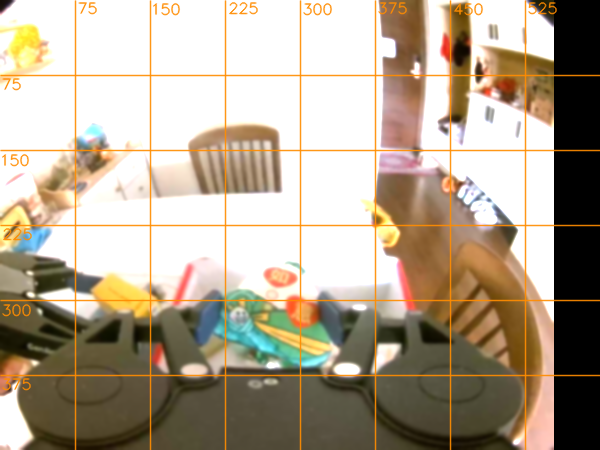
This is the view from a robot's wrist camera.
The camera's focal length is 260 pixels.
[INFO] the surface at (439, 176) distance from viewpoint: 225.0 centimetres
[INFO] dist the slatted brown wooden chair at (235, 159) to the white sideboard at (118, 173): 60.2 centimetres
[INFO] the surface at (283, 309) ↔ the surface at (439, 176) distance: 283.1 centimetres
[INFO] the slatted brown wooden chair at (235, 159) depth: 126.7 centimetres
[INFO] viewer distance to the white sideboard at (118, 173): 105.8 centimetres
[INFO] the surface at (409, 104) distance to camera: 235.1 centimetres
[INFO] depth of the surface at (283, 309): 12.9 centimetres
